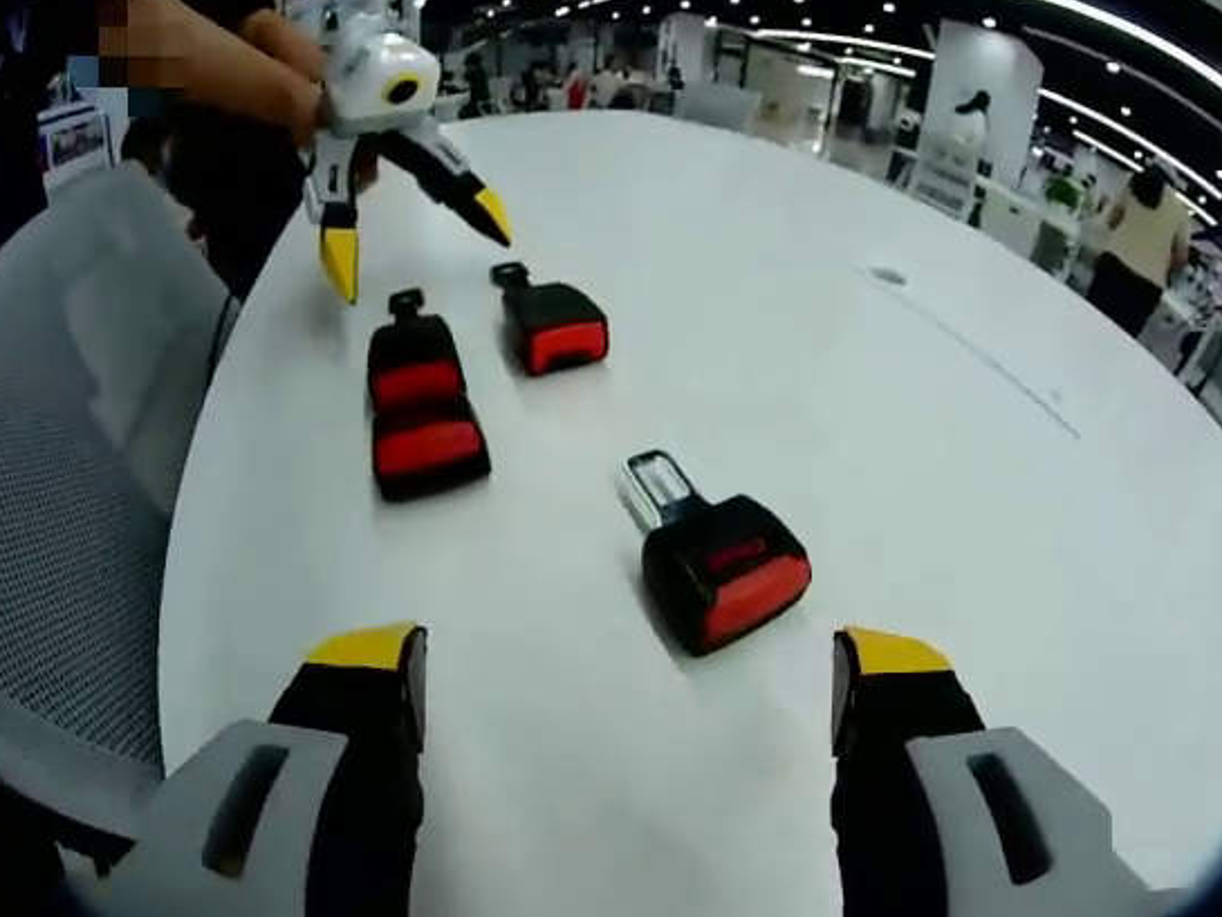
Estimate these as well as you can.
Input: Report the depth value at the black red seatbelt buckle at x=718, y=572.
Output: It's roughly 14.6 centimetres from the lens.
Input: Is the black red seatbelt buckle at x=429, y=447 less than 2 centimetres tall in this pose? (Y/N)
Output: N
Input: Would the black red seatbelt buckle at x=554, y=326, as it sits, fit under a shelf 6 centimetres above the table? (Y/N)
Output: Y
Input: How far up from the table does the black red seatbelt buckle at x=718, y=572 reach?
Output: I'd say 3.0 centimetres.
